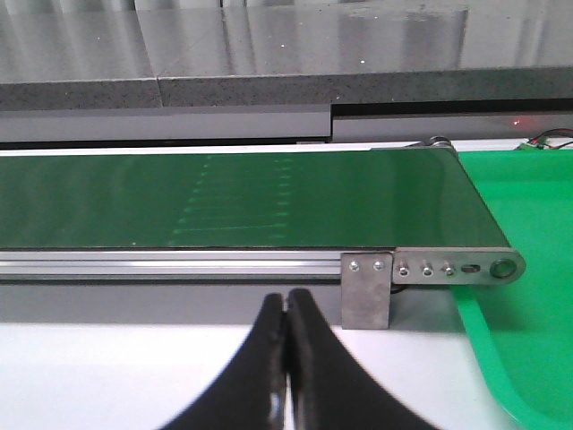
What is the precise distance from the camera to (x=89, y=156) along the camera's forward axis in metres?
0.428

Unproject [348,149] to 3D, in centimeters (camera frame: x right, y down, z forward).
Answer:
(8.5, -7.3, 57.9)

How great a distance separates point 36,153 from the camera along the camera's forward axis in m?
0.607

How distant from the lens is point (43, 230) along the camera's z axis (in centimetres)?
32.2

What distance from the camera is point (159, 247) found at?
0.300m

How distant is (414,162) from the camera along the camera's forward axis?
1.268 ft

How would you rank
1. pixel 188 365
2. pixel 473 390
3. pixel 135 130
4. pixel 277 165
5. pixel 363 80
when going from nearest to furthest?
pixel 473 390
pixel 188 365
pixel 277 165
pixel 363 80
pixel 135 130

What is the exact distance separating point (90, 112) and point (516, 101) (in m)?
0.555

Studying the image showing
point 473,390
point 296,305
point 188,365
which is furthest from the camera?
point 188,365

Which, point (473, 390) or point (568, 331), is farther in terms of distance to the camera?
point (568, 331)

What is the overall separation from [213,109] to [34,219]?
0.976 feet

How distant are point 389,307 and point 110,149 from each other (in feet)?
1.472

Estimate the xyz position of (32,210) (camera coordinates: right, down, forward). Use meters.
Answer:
(-0.196, 0.005, 0.347)

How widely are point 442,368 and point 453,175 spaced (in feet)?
0.507

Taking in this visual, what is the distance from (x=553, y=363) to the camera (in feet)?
0.930

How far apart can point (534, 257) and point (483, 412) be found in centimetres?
16.3

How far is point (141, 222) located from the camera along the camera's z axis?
32.6cm

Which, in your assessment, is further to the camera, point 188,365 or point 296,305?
point 188,365

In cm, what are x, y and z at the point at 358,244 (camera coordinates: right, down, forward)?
(4.9, 2.6, 29.0)

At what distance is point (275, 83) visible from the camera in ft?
1.799

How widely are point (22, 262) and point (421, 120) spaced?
1.562 feet

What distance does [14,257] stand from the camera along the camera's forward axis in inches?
12.08

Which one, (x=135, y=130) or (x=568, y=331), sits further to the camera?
(x=135, y=130)
